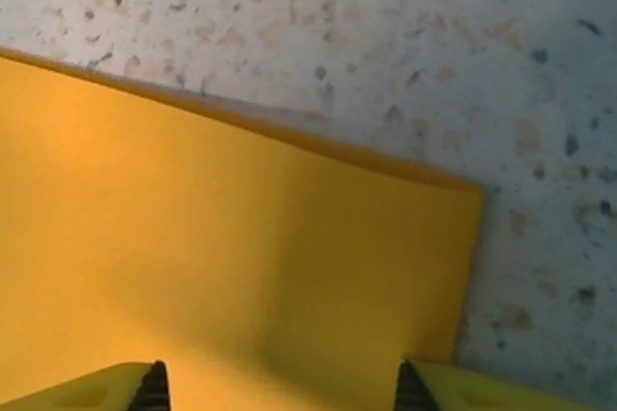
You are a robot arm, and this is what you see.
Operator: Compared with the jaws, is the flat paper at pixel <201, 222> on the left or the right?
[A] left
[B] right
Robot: [A] left
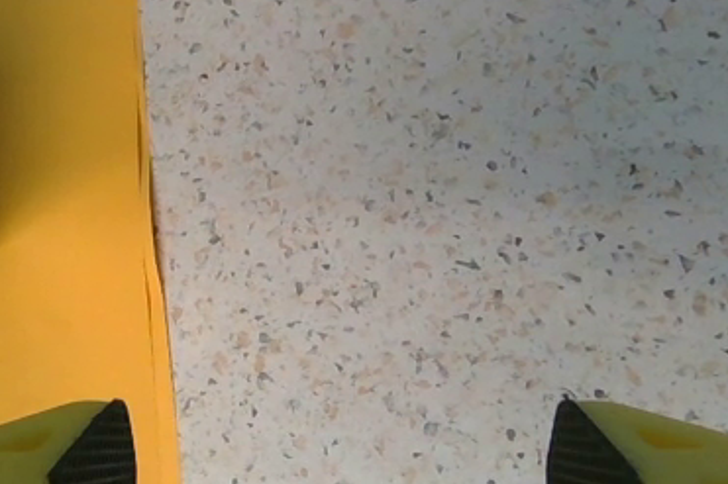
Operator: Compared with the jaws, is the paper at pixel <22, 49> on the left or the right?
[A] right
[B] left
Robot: [B] left
